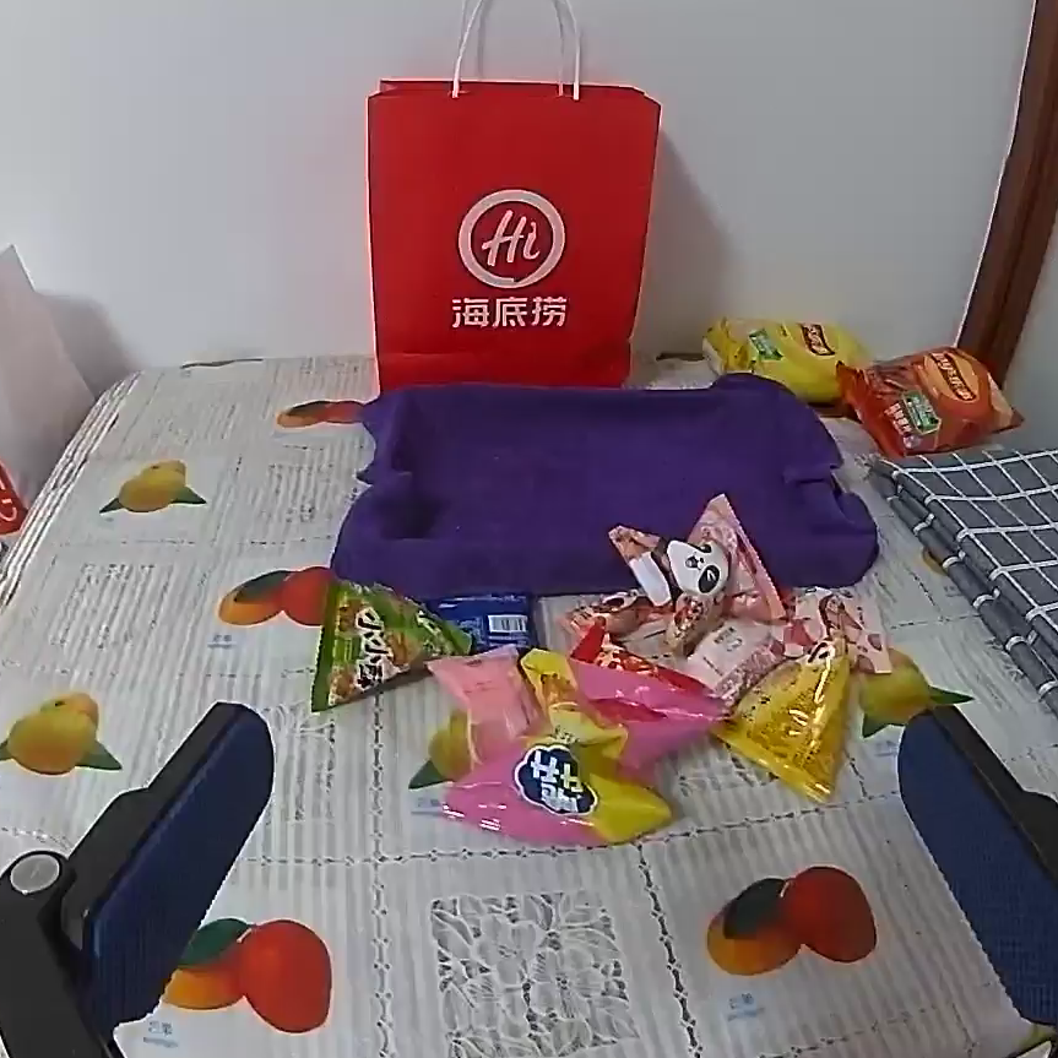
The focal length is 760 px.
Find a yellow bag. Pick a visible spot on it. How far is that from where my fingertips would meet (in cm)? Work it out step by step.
Where the fingertips would meet: at (584, 693), depth ≈ 13.1 cm
Yellow bag: at (779, 350), depth ≈ 69.7 cm
Ahead = object depth − fingertip depth = 69.7 − 13.1 = 56.6 cm
Right of the fingertips ≈ 18.5 cm
Down from the fingertips ≈ -17.5 cm
Distance = √(ahead² + right² + down²) = √(56.6² + 18.5² + (-17.5)²) = 62.1 cm
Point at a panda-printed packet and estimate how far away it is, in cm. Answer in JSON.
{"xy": [705, 569], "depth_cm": 39.7}
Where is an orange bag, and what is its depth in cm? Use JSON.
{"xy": [924, 400], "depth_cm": 64.2}
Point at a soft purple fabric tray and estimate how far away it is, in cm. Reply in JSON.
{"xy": [600, 479], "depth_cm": 56.8}
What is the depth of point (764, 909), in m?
0.30
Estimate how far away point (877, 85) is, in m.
0.64
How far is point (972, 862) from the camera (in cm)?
8.3
